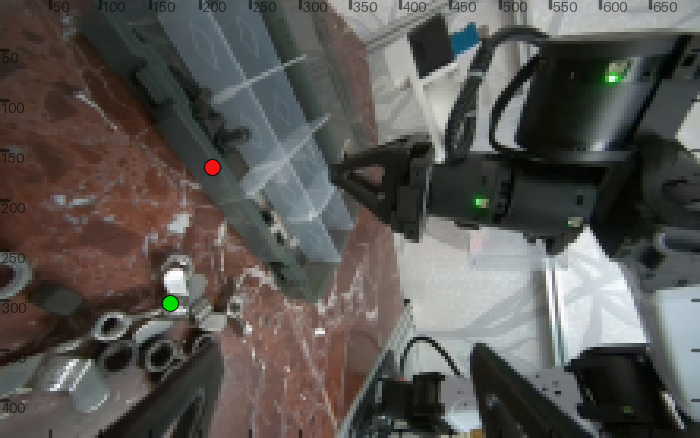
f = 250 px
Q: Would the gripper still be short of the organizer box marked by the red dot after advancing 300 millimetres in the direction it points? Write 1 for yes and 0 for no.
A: 0
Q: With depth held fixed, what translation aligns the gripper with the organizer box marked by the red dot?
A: 111 millimetres to the left, 32 millimetres up.
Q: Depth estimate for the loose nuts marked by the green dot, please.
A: 186 millimetres.
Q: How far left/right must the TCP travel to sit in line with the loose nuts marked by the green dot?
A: 133 millimetres to the left.
